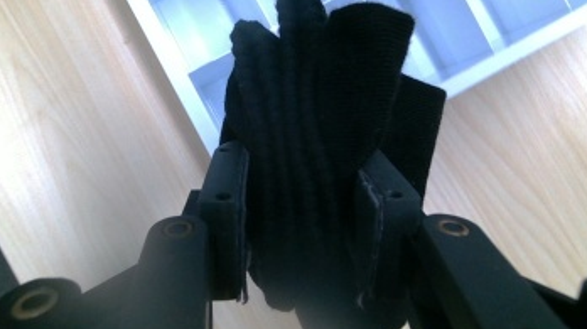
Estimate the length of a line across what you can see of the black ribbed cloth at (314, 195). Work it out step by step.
Actual size: about 7.8 cm
Edge pixels: (294, 308), (349, 6)
Apparent size = sqrt((349 - 294)^2 + (308 - 6)^2) = 307 px
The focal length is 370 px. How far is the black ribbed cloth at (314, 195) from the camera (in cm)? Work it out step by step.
Distance from the camera = focal length * actual size / apparent size = 370 * 7.8 / 307 = 9.4 cm
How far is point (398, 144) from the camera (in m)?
0.115
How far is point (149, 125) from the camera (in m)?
0.270
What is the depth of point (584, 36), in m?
0.294
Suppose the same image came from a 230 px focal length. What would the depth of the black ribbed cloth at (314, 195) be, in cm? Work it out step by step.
Distance from the camera = focal length * actual size / apparent size = 230 * 7.8 / 307 = 5.8 cm
